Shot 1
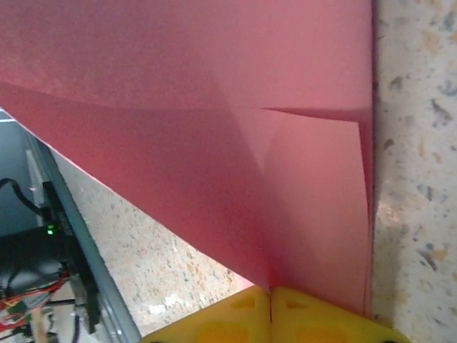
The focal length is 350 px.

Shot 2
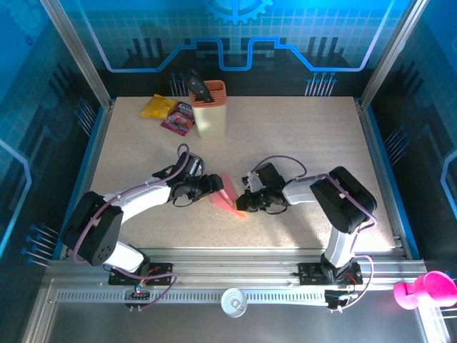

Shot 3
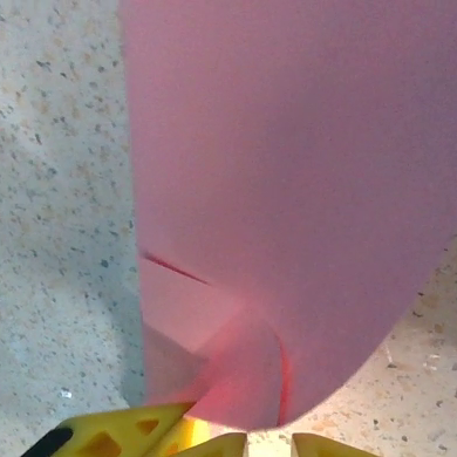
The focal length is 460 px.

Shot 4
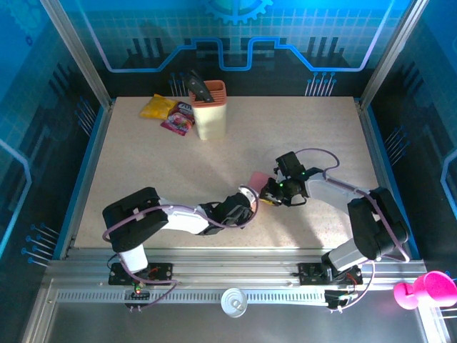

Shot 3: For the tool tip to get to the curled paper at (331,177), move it 1 centimetre to the right, 5 centimetres up and 3 centimetres forward.
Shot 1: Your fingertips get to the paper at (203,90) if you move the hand 2 centimetres to the left, 5 centimetres up and 2 centimetres forward.
